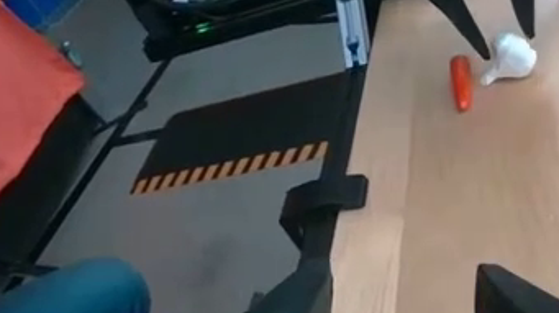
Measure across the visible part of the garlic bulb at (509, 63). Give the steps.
True size ≈ 2.8 cm
Endpoints: (493, 57), (532, 71)
Apparent size = √((532 − 493)² + (71 − 57)²) = 41 px
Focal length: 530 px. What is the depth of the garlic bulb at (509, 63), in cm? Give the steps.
Depth = focal length × true size ÷ apparent size = 530 × 2.8 ÷ 41 = 36.2 cm
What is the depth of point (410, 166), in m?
0.348
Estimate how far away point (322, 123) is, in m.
1.877
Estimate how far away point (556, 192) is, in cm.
29.3
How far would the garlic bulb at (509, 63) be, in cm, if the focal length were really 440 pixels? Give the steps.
Depth = focal length × true size ÷ apparent size = 440 × 2.8 ÷ 41 = 30.0 cm
